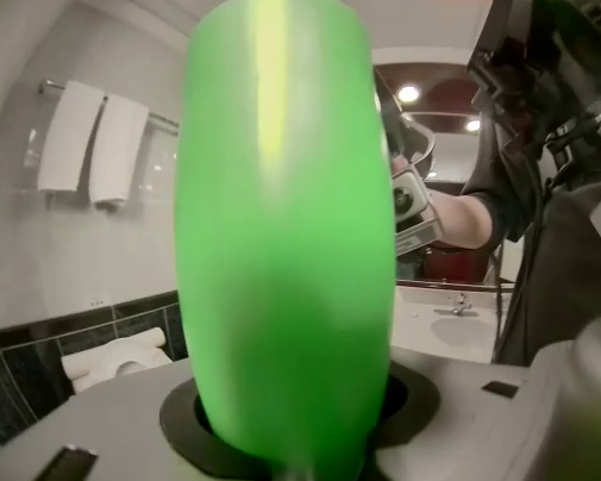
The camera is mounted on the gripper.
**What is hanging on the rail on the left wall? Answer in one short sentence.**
Two white towels are hanging on the rail.

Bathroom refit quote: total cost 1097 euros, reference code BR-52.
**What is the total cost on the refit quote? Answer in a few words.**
1097 euros

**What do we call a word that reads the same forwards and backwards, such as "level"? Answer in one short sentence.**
It is called a palindrome.

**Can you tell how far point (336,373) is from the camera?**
Approx. 4.2cm.

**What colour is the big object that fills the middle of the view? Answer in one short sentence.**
The big object is bright green.

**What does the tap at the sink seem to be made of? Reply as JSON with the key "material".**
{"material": "metal"}

